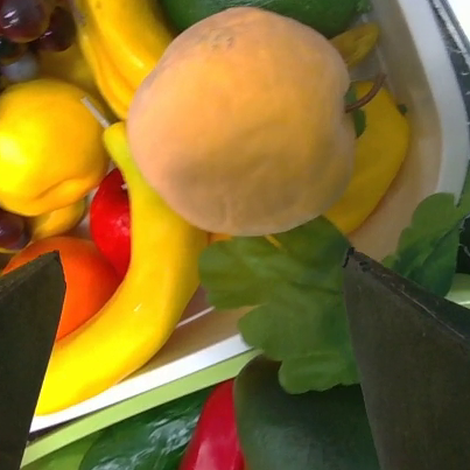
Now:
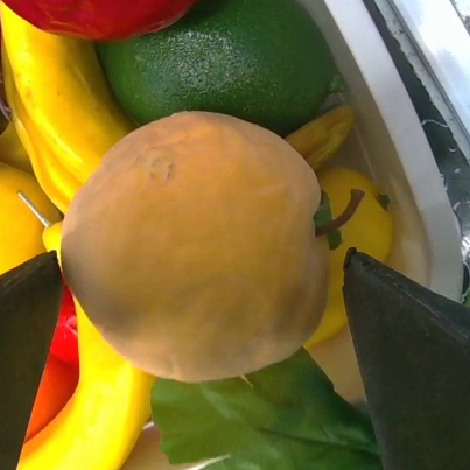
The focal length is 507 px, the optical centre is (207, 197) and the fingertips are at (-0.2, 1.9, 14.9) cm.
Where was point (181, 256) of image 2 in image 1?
[239, 104]
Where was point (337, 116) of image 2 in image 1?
[364, 29]
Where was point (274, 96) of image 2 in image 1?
[309, 9]
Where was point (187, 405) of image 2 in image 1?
[229, 270]
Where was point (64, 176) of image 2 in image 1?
[121, 84]
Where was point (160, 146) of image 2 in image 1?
[219, 28]
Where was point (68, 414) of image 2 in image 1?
[116, 300]
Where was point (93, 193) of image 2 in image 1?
[162, 67]
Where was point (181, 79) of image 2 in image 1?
out of view
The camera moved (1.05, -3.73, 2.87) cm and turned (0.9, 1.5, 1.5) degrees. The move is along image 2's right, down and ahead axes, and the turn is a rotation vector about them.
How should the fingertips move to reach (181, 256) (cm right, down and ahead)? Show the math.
In image 1: (239, 104)
Lens distortion: small
Corrected for the turn = (239, 104) rotated by (-0.9, -1.5, -1.5) degrees = (223, 112)
Shift in y = 112 - 256 = -144 px
Pixels from centre = 112 - 197 = -85 px
Depth = (focal length * move down - pixels from centre * move ahead) / shift = (507 * (-3.73) - (-85) * 2.87) / (-144) = (-1891.11 - (-243.95)) / (-144) = -1647.16 / (-144) = 11.4 cm
Right of the camera = (x - centre x) * depth / focal length = (181 - 207) * 11.4 / 507 = -0.6 cm
Down from the camera = (y - centre y) * depth / focal length = (256 - 197) * 11.4 / 507 = 1.3 cm
From the fingertips = (right, down, depth) - fingertips = (-0.6, 1.3, 11.4) - (-0.2, 1.9, 14.9) = (-0.4, -0.6, -3.5) cm
Between the fingers? no
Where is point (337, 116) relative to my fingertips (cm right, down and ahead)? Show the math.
In image 1: (364, 29)
Lens distortion: small
Corrected for the turn = (364, 29) rotated by (-0.9, -1.5, -1.5) degrees = (345, 35)
Shift in y = 35 - 116 = -81 px
Pixels from centre = 35 - 197 = -162 px
Depth = (focal length * move down - pixels from centre * move ahead) / shift = (507 * (-3.73) - (-162) * 2.87) / (-81) = (-1891.11 - (-464.94)) / (-81) = -1426.17 / (-81) = 17.6 cm
Right of the camera = (x - centre x) * depth / focal length = (337 - 207) * 17.6 / 507 = 4.5 cm
Down from the camera = (y - centre y) * depth / focal length = (116 - 197) * 17.6 / 507 = -2.8 cm
From the fingertips = (right, down, depth) - fingertips = (4.5, -2.8, 17.6) - (-0.2, 1.9, 14.9) = (4.7, -4.7, 2.7) cm
Between the fingers? no
